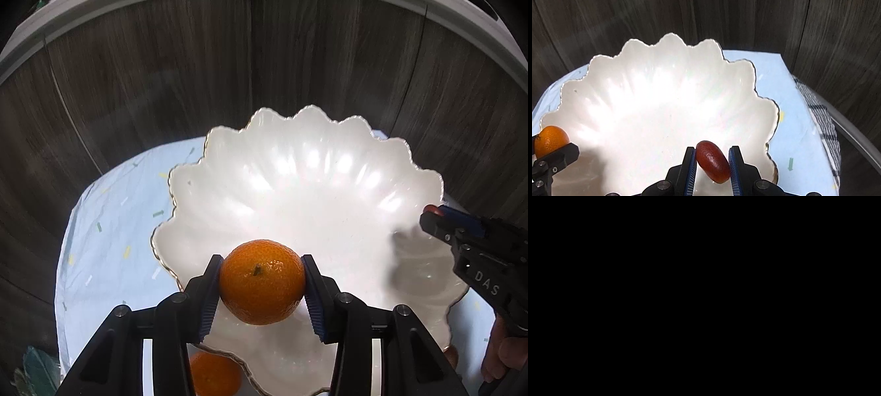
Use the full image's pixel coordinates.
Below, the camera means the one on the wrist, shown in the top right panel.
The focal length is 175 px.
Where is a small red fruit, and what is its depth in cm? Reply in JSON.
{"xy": [712, 162], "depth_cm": 10.3}
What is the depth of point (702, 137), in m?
0.20
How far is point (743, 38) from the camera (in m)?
0.40
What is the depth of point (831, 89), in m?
0.26
